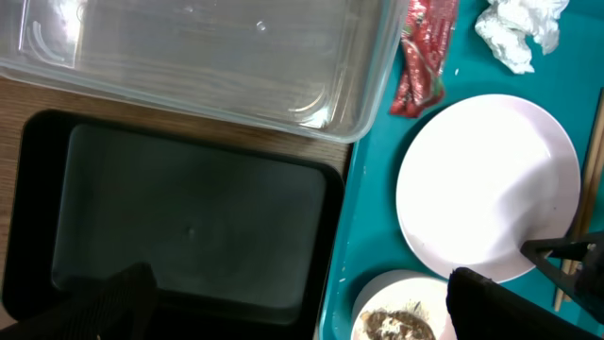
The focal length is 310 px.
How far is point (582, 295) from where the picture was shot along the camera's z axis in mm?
233

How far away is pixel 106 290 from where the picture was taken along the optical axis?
0.073 meters

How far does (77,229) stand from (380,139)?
31.1cm

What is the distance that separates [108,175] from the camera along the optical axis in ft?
0.967

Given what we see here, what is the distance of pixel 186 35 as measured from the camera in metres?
0.283

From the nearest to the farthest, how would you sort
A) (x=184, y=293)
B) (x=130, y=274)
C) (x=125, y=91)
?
(x=130, y=274) < (x=125, y=91) < (x=184, y=293)

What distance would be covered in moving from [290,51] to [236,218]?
171 millimetres

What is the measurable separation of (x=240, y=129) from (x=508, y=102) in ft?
0.866

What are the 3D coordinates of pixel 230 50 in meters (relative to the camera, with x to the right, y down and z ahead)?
(-0.068, -0.113, 0.288)

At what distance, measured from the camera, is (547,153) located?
1.019 feet

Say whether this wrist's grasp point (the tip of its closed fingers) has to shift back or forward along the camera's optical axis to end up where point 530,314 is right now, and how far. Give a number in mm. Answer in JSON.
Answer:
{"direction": "back", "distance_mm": 31}

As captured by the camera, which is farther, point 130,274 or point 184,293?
point 184,293

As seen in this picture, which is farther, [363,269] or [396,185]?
[363,269]

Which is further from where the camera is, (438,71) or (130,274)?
(438,71)

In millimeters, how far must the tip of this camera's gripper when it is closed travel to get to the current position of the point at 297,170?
213

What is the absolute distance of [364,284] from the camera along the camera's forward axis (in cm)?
31.9

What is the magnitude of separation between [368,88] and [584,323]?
1.207 ft

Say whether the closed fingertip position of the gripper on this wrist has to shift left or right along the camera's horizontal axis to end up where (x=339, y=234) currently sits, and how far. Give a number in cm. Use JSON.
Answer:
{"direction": "right", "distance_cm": 3.7}

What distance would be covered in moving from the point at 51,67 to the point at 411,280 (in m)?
0.392

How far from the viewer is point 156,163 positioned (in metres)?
0.297

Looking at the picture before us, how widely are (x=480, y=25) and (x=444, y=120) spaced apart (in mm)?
92

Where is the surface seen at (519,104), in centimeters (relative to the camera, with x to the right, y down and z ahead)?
(21.4, -6.6, 30.0)

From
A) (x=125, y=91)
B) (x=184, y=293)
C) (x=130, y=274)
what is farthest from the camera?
(x=184, y=293)

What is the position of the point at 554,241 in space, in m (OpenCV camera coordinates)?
(0.243, 0.068, 0.293)

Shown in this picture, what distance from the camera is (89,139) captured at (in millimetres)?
290

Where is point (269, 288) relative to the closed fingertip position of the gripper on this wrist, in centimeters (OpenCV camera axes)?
(-3.3, 8.8, 22.1)

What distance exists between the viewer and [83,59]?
280 millimetres
